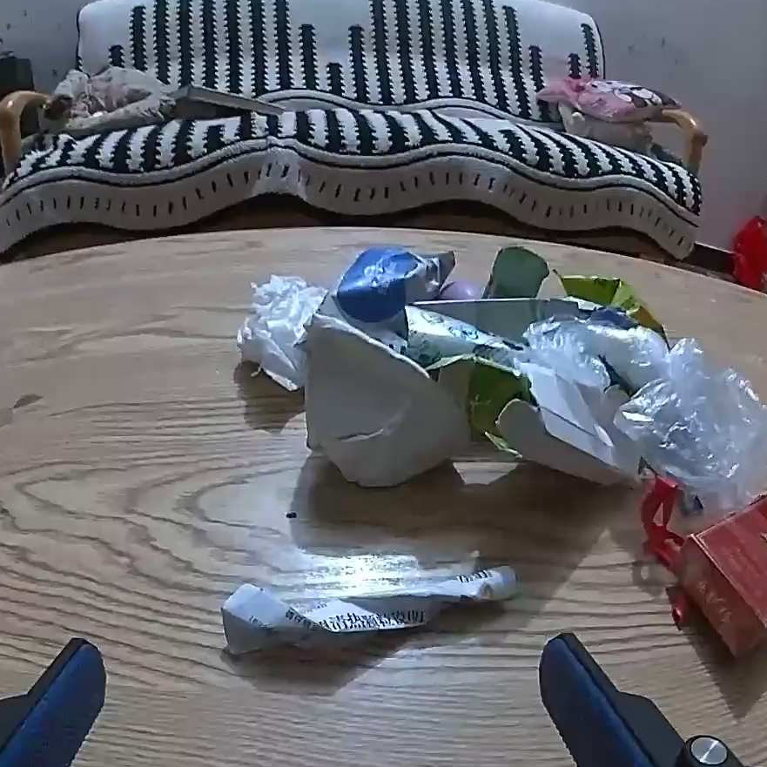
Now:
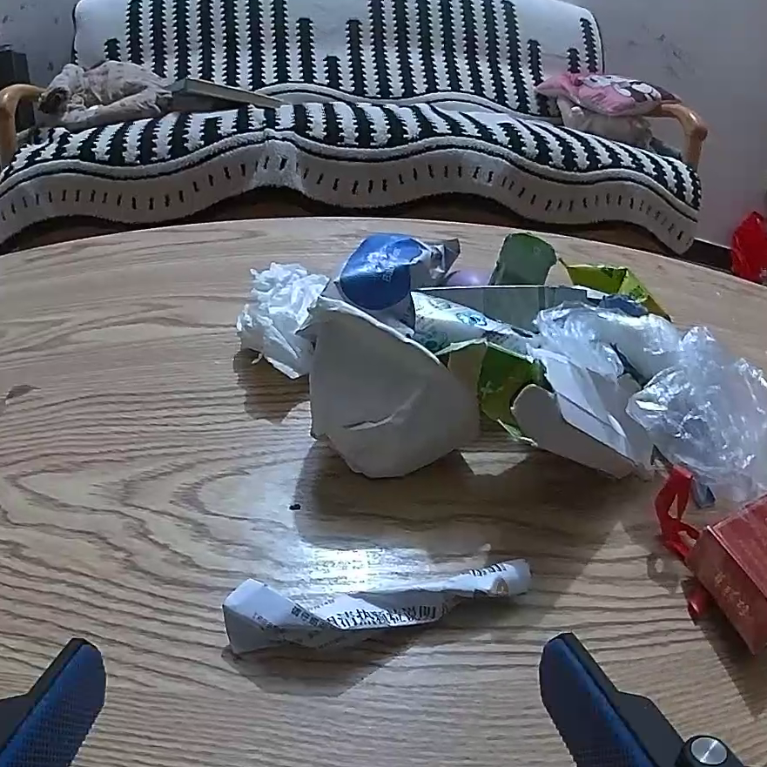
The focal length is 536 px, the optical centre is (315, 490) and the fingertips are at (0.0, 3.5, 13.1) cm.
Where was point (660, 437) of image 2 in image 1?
[646, 447]
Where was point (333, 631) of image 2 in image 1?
[325, 634]
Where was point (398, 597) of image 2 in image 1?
[388, 601]
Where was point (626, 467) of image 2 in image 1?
[613, 476]
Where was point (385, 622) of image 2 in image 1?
[374, 626]
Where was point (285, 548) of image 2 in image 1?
[281, 554]
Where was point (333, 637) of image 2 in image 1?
[324, 639]
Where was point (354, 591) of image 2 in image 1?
[346, 596]
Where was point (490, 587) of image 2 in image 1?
[476, 592]
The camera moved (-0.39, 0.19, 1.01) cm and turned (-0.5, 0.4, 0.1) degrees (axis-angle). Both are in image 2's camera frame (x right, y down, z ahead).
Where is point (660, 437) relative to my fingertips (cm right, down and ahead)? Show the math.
Match in image 1: (646, 447)
Lens distortion: too large to triangulate
Depth by eye ~ 19.9 cm
Right of the camera ~ 15.1 cm
Down from the camera ~ -2.3 cm
Offset = (right, down, depth) - fingertips = (15.1, -2.3, 19.9) - (0.0, 3.5, 13.1) = (15.1, -5.8, 6.8) cm
Between the fingers? no
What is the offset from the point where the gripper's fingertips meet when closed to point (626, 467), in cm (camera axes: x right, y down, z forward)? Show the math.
Match in image 1: (613, 476)
Lens distortion: too large to triangulate
Depth by eye ~ 21.8 cm
Right of the camera ~ 14.4 cm
Down from the camera ~ -1.0 cm
Offset = (right, down, depth) - fingertips = (14.4, -1.0, 21.8) - (0.0, 3.5, 13.1) = (14.4, -4.5, 8.7) cm
Between the fingers? no
